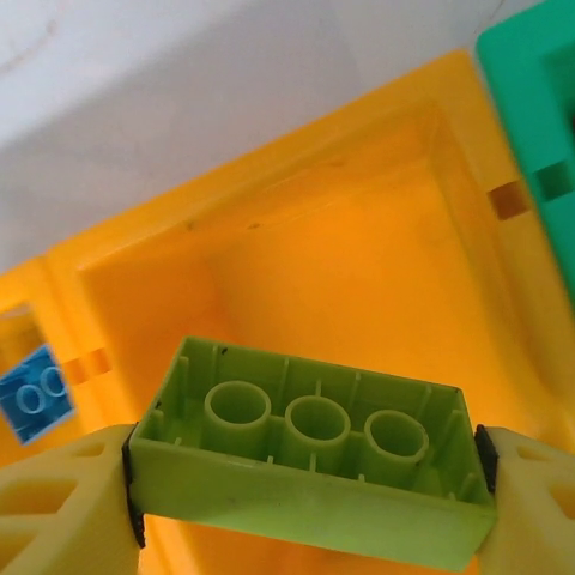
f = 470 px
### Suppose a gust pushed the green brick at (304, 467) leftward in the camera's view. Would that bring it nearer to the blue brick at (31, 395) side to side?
yes

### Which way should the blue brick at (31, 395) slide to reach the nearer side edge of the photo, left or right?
left

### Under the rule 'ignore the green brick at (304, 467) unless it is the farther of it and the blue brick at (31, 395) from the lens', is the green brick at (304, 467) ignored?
yes

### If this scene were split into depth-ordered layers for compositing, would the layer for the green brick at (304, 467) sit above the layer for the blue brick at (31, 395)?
yes

